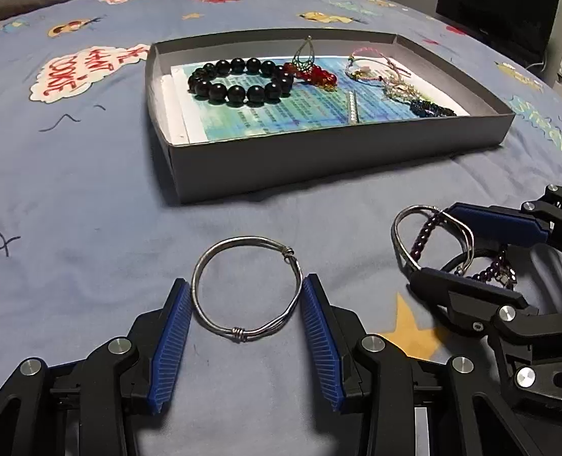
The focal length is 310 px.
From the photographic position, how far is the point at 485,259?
0.471ft

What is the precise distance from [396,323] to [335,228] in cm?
5.5

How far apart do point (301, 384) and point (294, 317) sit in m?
0.027

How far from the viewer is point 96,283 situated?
11.4 cm

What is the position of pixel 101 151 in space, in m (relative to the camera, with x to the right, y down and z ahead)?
(-0.115, -0.049, 0.173)

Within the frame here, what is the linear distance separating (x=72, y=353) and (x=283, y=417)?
0.257ft

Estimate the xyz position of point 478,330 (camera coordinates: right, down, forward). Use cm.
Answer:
(8.1, 4.2, 10.3)

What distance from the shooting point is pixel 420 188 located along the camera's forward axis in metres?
0.176

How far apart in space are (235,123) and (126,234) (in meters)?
0.112

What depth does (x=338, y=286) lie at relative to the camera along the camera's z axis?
12.9 cm

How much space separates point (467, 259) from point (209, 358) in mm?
132

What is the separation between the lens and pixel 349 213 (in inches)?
6.22

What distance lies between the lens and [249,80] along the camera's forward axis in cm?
25.6

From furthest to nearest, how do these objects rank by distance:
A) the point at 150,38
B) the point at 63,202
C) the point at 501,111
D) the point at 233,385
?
the point at 150,38, the point at 501,111, the point at 63,202, the point at 233,385

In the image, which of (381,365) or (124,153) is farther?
(124,153)

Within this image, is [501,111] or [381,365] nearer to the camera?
[381,365]

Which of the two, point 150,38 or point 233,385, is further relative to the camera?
point 150,38

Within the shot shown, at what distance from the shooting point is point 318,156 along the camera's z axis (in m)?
0.160

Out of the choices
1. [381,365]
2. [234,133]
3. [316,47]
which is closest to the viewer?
[381,365]

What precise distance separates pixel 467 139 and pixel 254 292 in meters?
0.199

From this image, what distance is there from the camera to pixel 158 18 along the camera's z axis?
1.387 feet

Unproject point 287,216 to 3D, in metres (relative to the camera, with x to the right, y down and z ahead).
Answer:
(0.003, -0.005, 0.153)

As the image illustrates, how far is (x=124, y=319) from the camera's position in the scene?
0.104 m
